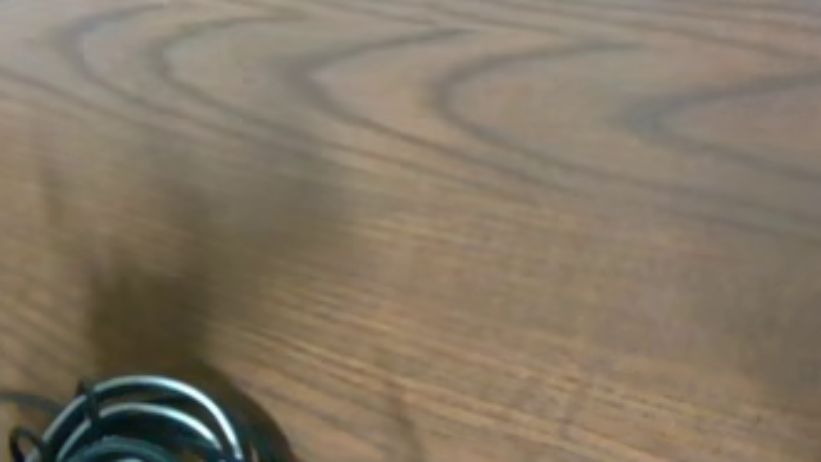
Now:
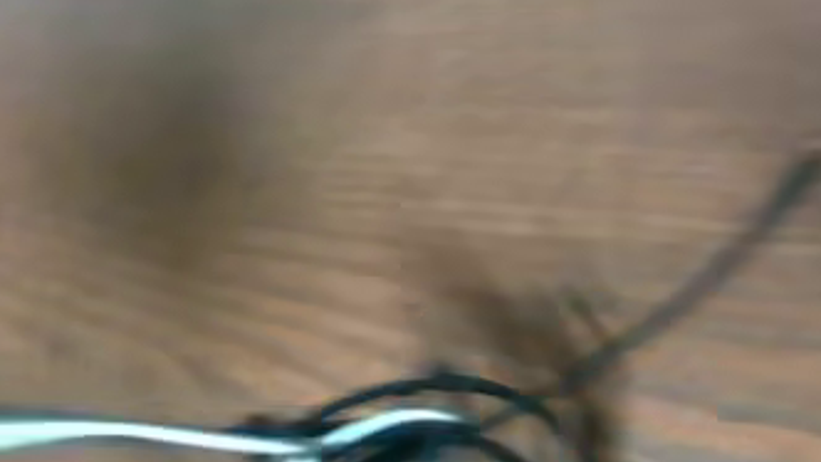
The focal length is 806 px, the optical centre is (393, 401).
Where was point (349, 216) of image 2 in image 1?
[336, 374]
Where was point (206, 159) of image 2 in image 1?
[223, 294]
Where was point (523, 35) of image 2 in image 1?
[515, 259]
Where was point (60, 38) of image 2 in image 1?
[122, 160]
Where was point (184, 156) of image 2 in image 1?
[204, 287]
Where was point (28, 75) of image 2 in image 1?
[85, 183]
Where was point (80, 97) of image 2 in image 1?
[126, 214]
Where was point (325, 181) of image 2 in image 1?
[321, 339]
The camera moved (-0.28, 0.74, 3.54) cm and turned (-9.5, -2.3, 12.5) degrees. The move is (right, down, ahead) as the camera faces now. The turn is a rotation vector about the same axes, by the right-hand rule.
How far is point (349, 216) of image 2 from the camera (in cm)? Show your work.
Same point in image 1: (336, 374)
Lens distortion: small
With the camera's turn undone = (336, 374) rotated by (9.5, 2.3, -12.5) degrees = (348, 249)
Shift in y = 249 - 216 = 33 px
Pixels from centre = 249 - 401 = -152 px
Depth = (focal length * move down - pixels from centre * move ahead) / shift = (806 * 0.74 - (-152) * 3.54) / 33 = (596.44 - (-538.08)) / 33 = 1134.52 / 33 = 34.4 cm
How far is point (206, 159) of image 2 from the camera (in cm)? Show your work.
Same point in image 1: (223, 294)
Lens distortion: small
With the camera's turn undone = (223, 294) rotated by (9.5, 2.3, -12.5) degrees = (217, 194)
Shift in y = 194 - 159 = 35 px
Pixels from centre = 194 - 401 = -207 px
Depth = (focal length * move down - pixels from centre * move ahead) / shift = (806 * 0.74 - (-207) * 3.54) / 35 = (596.44 - (-732.78)) / 35 = 1329.22 / 35 = 38.0 cm
